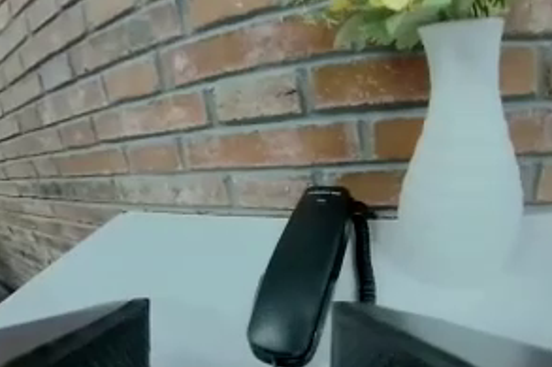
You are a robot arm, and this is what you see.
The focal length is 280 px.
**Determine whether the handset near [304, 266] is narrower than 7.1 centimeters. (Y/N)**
Y

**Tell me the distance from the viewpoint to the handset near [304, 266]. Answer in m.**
~0.204 meters

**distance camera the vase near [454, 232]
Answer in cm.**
~17.8 centimeters

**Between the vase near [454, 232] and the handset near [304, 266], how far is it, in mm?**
~116 millimeters

